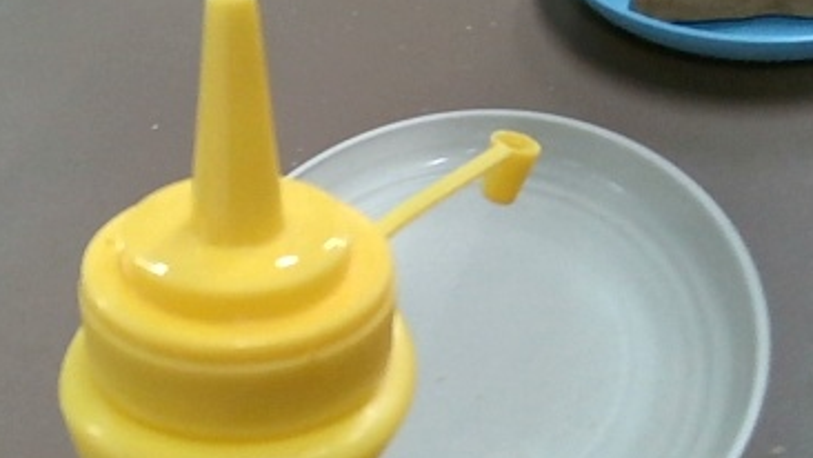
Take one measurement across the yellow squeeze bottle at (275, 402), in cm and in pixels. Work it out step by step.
Real size: about 3.6 cm
Opposite edges: (81, 312), (381, 452)
Size in the image = sqrt((381 - 81)^2 + (452 - 312)^2) = 331 px
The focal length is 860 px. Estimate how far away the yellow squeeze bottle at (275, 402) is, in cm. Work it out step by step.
Depth = focal length * real size / size in the image = 860 * 3.6 / 331 = 9.4 cm
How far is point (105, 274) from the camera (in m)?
0.092
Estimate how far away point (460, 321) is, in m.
0.317
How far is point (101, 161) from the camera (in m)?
0.433
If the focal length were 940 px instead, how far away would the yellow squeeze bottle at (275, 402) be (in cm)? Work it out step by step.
Depth = focal length * real size / size in the image = 940 * 3.6 / 331 = 10.2 cm
